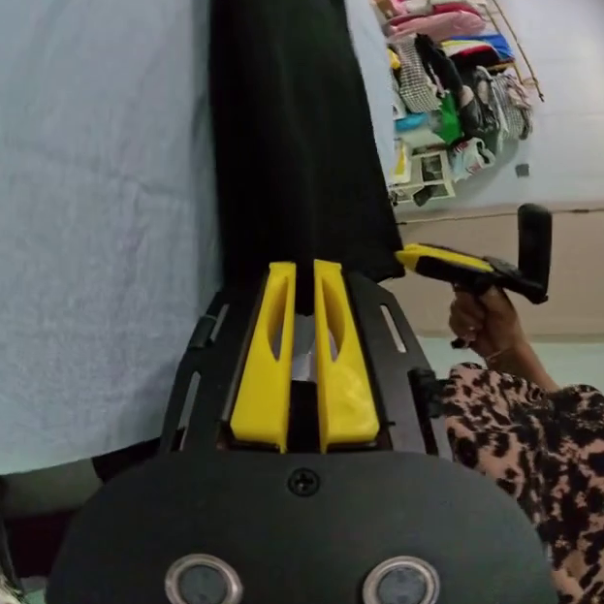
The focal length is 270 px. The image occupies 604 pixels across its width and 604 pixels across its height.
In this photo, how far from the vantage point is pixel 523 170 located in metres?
1.632

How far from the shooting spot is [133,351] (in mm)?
126

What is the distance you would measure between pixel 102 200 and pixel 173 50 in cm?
11.3

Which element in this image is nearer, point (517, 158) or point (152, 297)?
point (152, 297)

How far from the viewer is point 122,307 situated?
12.0cm

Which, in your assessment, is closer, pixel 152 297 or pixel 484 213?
pixel 152 297

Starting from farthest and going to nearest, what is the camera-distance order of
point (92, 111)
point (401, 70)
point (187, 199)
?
point (401, 70) > point (187, 199) > point (92, 111)

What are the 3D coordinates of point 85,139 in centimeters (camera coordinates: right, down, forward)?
(-10.6, -7.5, 9.1)

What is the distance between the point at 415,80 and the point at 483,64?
2.674 ft

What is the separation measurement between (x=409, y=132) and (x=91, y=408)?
209.5 cm

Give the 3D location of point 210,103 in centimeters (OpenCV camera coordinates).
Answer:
(-6.2, -13.1, 14.5)

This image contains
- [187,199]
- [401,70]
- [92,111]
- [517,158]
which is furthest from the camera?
[517,158]

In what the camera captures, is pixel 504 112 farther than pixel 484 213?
No

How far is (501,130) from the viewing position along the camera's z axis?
1.358 meters

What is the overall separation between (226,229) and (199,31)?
152 millimetres

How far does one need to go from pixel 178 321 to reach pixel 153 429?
0.065 meters

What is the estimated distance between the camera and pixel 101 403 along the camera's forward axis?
0.111 m

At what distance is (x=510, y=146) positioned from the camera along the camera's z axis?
1.623 m

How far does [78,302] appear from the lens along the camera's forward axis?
0.101 m

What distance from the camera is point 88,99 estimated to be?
86mm

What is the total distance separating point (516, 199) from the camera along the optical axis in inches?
68.74

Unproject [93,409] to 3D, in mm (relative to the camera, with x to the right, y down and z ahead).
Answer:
(-102, 56, 107)

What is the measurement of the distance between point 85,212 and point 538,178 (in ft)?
8.794
